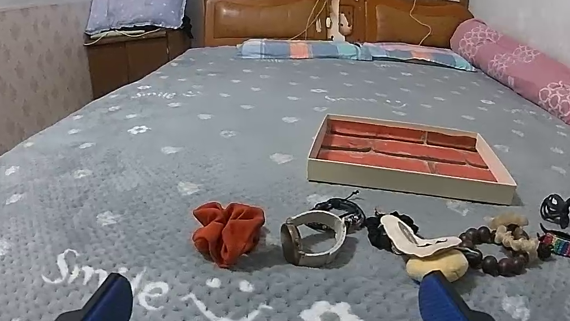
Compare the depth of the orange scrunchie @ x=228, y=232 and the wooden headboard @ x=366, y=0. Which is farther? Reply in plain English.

From the camera's viewpoint, the farther of the orange scrunchie @ x=228, y=232 and the wooden headboard @ x=366, y=0 is the wooden headboard.

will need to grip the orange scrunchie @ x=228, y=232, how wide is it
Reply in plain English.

The estimated width of the orange scrunchie @ x=228, y=232 is 6.5cm.

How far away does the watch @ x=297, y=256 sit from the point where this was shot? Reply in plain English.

From where the picture was taken, the watch @ x=297, y=256 is about 34.4cm away.

